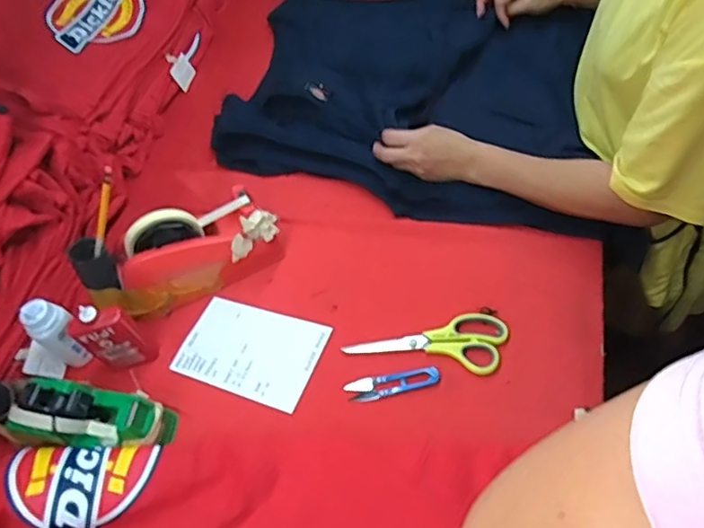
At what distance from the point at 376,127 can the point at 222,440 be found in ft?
1.522

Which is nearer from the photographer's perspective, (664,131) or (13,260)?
(664,131)

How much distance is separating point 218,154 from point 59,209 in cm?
23.2

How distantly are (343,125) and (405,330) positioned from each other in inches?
13.15

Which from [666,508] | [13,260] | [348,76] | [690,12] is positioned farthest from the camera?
[348,76]

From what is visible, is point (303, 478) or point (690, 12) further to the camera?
point (303, 478)

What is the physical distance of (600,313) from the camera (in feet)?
2.088

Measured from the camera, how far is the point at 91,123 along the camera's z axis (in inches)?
33.09

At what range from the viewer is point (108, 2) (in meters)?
0.996

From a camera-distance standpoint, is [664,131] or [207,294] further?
[207,294]

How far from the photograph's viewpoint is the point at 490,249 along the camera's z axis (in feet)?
2.339

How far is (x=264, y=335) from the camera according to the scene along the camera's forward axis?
0.711 meters

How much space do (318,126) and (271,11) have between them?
15.11 inches

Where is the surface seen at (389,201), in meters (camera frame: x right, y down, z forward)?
(0.052, -0.085, 0.781)

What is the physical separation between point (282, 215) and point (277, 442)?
32.2 centimetres

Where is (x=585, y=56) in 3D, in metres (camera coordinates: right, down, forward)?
(0.300, -0.266, 0.711)

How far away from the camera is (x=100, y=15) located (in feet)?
3.210

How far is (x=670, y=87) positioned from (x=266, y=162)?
21.57 inches

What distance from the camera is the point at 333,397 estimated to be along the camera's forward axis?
2.112ft

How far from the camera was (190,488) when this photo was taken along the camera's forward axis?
1.966 ft

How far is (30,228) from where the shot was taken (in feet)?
2.423

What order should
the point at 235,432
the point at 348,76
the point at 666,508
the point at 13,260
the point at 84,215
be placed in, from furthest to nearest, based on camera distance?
the point at 348,76
the point at 84,215
the point at 13,260
the point at 235,432
the point at 666,508

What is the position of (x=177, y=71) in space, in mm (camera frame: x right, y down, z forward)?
(-293, -326, 996)
